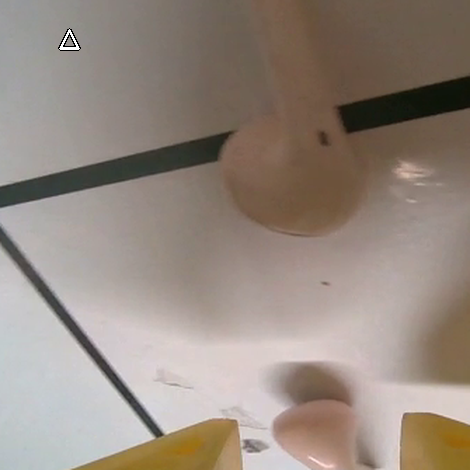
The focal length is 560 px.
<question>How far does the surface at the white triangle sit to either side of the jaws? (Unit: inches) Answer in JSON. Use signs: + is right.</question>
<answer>{"right_in": -1.3}</answer>
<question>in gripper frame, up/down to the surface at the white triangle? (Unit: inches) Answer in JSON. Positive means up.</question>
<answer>{"up_in": 2.5}</answer>
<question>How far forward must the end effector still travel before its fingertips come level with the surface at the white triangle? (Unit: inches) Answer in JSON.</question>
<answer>{"estimate_in": 0.4}</answer>
